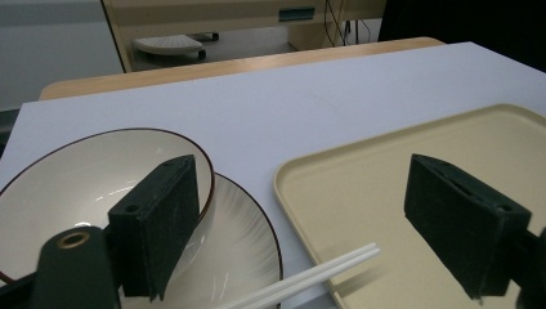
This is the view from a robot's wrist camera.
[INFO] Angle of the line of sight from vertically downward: 48 degrees
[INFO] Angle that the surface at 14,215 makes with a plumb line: 29 degrees
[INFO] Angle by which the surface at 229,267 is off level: 6 degrees
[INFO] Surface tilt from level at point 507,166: 0 degrees
